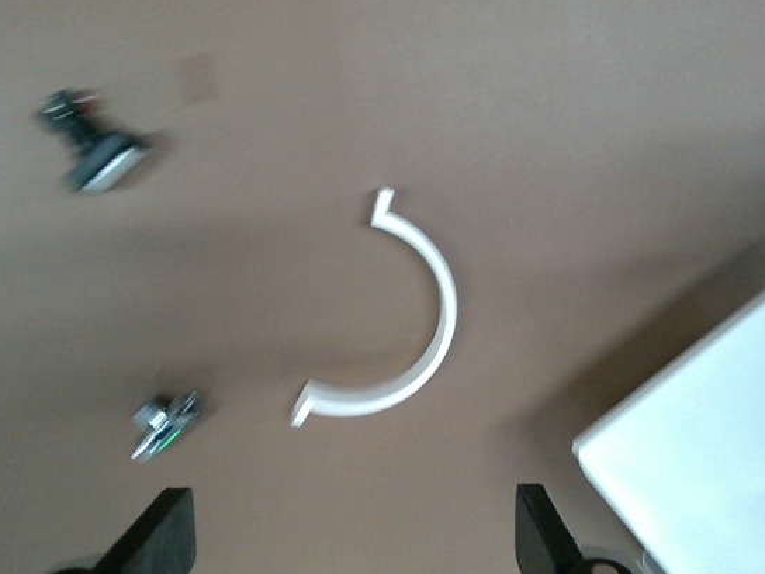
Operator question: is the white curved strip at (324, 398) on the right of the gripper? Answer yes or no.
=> no
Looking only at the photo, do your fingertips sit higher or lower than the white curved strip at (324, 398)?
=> lower
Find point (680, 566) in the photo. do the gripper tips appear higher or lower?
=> higher
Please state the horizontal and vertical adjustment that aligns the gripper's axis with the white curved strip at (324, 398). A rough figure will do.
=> 2 in to the left, 2 in down
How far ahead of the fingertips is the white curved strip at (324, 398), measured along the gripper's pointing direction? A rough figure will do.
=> around 10 in
